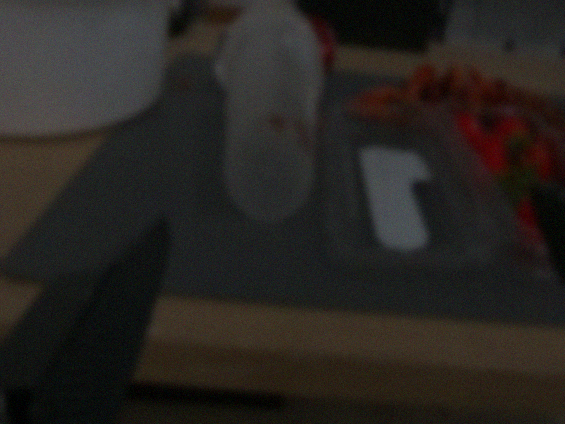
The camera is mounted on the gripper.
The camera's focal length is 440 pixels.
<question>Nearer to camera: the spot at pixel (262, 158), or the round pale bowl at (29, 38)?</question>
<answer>Between the spot at pixel (262, 158) and the round pale bowl at (29, 38), the one more in the foreground is the spot at pixel (262, 158).</answer>
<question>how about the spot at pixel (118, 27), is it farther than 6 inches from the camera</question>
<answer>Yes</answer>
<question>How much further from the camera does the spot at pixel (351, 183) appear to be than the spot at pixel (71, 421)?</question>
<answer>Subtracting the depth of the spot at pixel (71, 421) from that of the spot at pixel (351, 183) gives 10.1 inches.</answer>
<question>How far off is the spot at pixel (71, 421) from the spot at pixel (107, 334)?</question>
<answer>The estimated distance from the spot at pixel (71, 421) to the spot at pixel (107, 334) is 0.6 inches.</answer>
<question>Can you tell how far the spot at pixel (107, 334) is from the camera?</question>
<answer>From the lens, the spot at pixel (107, 334) is about 3.5 inches away.</answer>
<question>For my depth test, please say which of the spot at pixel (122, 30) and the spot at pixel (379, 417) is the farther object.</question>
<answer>Seen from the camera, of the spot at pixel (122, 30) and the spot at pixel (379, 417) the further one is the spot at pixel (379, 417).</answer>
